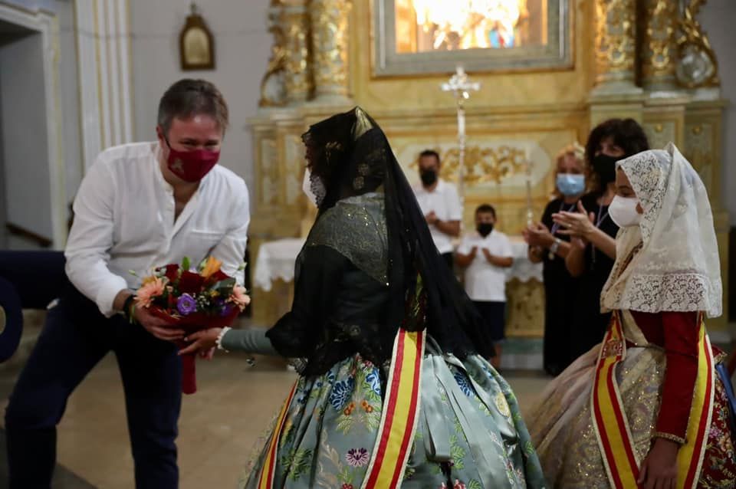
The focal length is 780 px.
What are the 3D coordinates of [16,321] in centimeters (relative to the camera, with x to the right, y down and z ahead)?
(-113, 25, 249)

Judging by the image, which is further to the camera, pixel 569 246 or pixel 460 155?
pixel 460 155

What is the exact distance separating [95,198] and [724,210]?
5486 millimetres

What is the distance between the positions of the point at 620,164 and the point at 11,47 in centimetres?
682

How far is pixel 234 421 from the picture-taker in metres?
4.46

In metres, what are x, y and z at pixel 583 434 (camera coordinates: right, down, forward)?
(0.58, 0.51, 2.08)

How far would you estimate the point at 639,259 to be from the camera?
2072mm

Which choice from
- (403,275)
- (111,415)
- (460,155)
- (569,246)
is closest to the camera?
(403,275)

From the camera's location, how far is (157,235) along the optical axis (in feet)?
8.80

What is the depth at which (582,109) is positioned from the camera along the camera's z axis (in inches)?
265

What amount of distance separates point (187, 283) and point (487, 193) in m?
4.87

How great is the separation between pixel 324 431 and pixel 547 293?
2896 millimetres

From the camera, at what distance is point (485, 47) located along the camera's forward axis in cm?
694

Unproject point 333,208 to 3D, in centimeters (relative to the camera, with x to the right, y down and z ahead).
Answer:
(-9, -9, 193)

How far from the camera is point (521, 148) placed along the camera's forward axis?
689 centimetres

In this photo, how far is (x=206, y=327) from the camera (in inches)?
93.8

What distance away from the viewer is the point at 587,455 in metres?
2.05

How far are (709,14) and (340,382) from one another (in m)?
6.26

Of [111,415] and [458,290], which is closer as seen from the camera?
[458,290]

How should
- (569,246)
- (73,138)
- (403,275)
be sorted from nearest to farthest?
(403,275)
(569,246)
(73,138)

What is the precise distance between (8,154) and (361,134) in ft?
21.8

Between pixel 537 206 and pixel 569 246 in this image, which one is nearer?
pixel 569 246

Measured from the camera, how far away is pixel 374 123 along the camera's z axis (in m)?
1.96
